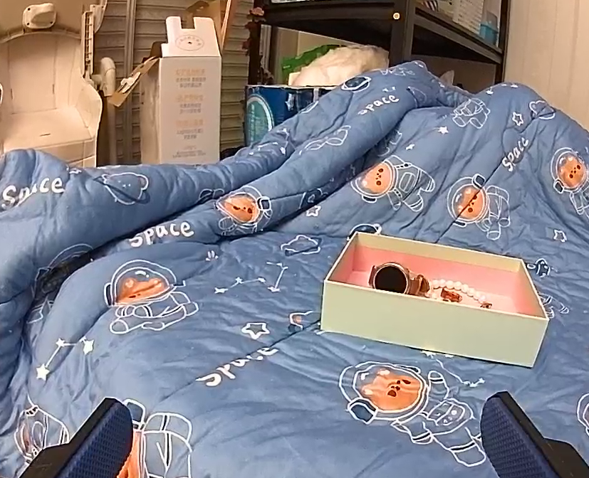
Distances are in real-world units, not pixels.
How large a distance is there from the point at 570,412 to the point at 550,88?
1420 millimetres

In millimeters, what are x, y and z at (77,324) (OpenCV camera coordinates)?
(-190, 71, 345)

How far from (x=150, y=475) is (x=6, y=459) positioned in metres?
0.189

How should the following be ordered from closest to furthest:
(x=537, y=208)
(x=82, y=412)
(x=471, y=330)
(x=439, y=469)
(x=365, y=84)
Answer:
(x=439, y=469), (x=82, y=412), (x=471, y=330), (x=537, y=208), (x=365, y=84)

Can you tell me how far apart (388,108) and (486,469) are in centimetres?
57.0

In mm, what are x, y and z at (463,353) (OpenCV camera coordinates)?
(145, 97, 348)

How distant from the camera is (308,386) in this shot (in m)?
0.301

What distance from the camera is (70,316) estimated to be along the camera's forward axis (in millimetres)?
349

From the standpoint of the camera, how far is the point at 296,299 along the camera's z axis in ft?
1.404

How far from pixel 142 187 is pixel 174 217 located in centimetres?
6.7

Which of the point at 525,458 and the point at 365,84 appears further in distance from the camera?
the point at 365,84

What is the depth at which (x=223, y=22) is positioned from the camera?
2.856ft

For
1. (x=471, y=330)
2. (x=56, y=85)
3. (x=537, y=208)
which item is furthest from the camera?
(x=56, y=85)

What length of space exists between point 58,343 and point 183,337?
116mm

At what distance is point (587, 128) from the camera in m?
1.244

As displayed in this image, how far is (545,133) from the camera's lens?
1.988 feet

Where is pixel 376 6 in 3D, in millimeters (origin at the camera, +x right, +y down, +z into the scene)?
(182, -537, 889)

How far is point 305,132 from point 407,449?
0.553 meters

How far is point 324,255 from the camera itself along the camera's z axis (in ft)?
1.769

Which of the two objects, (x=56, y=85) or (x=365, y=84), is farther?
(x=56, y=85)

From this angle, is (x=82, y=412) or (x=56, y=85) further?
(x=56, y=85)

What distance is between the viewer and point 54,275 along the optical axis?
0.397 metres

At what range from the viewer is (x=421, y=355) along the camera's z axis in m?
0.348
